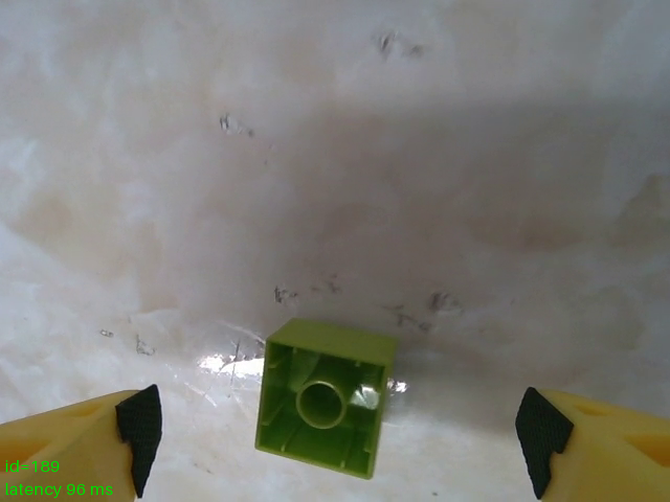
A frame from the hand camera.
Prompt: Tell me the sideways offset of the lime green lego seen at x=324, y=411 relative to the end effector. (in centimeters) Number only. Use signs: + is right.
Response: -0.4

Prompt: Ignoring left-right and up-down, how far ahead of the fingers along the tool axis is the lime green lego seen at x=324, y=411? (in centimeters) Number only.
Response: 1.2

